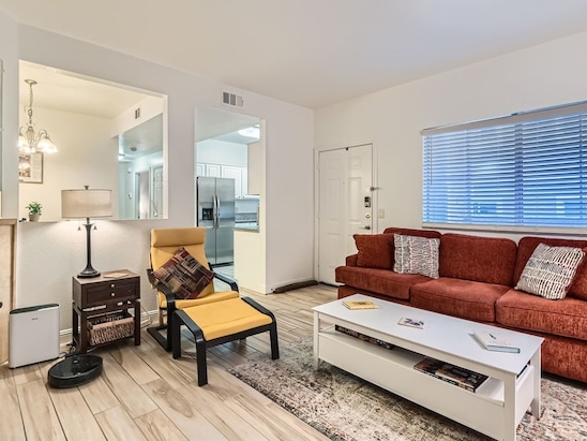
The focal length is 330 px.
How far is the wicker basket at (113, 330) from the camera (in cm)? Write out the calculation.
Opposite edges: (87, 331), (134, 322)
Actual size ≈ 39.9 cm
Size in the image = √((134 - 87)² + (331 - 322)²) = 48 px
Distance from the camera = focal length × actual size / size in the image = 330 × 39.9 / 48 = 274.3 cm
